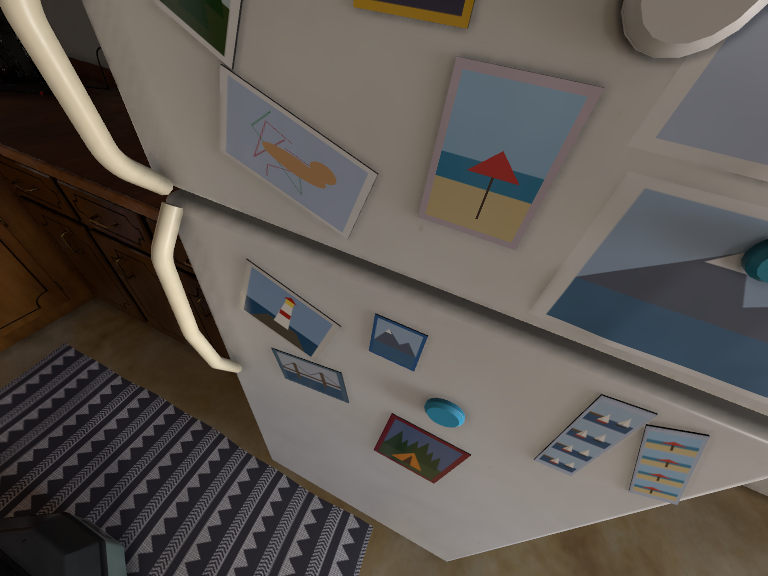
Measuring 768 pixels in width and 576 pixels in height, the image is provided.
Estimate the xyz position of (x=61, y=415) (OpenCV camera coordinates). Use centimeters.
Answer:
(-131.1, 51.8, 119.2)

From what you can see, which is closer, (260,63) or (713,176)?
(713,176)

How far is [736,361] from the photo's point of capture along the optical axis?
209mm

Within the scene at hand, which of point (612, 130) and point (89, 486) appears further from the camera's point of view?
point (89, 486)

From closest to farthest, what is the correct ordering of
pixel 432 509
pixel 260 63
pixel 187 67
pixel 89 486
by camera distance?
pixel 260 63 < pixel 187 67 < pixel 432 509 < pixel 89 486

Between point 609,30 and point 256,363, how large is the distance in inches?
24.93

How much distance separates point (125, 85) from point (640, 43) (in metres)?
0.41

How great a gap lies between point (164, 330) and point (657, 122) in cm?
178.1

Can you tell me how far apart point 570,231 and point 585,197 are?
0.02 meters

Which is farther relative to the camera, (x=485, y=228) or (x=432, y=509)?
(x=432, y=509)

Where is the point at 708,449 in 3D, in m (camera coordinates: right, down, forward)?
(0.295, 0.147, 0.266)

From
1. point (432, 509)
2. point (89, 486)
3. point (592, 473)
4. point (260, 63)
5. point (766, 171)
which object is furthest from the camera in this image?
point (89, 486)

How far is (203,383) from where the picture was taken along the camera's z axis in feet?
4.48

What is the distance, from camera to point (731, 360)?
21.0 centimetres

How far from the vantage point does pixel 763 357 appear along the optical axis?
7.88 inches

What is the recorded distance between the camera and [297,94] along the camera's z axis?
8.72 inches

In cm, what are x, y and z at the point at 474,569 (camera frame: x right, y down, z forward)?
(31.7, 98.6, 102.8)

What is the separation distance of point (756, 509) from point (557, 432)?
75.23 inches

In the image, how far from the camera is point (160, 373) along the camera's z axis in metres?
1.37

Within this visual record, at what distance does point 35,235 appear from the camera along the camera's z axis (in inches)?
51.47

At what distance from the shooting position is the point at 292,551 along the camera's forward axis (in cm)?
99.5

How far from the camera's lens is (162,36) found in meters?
0.24

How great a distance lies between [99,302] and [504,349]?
213.2 cm
